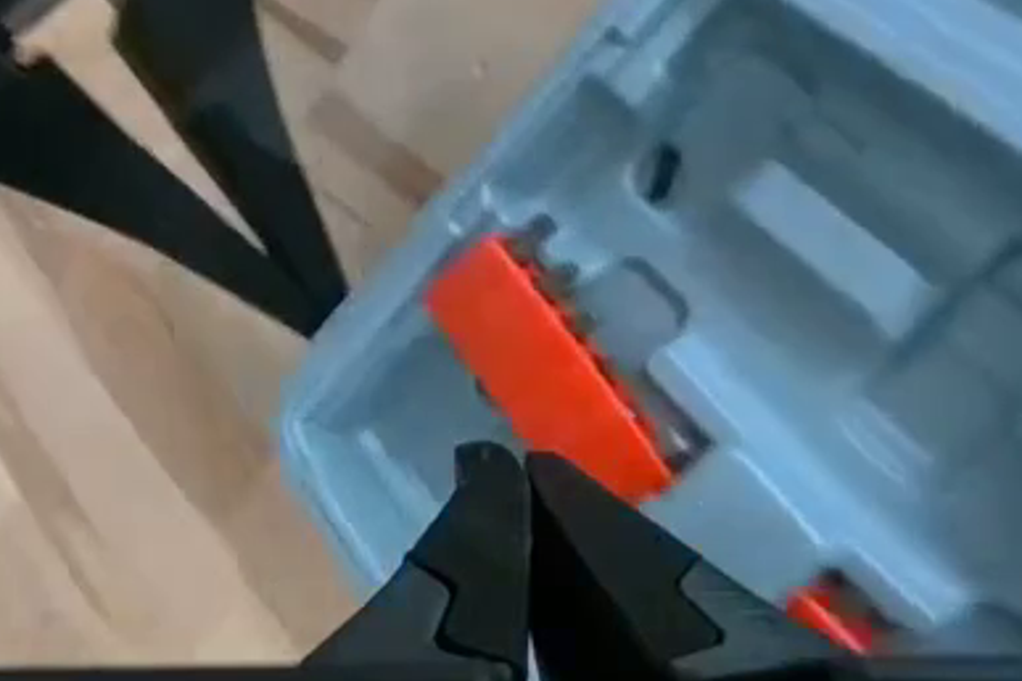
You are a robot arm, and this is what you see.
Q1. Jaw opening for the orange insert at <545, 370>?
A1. About 1.8 centimetres, judging by the image.

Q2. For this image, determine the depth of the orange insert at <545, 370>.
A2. Roughly 14.1 centimetres.

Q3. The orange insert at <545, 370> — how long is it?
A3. 5.1 centimetres.

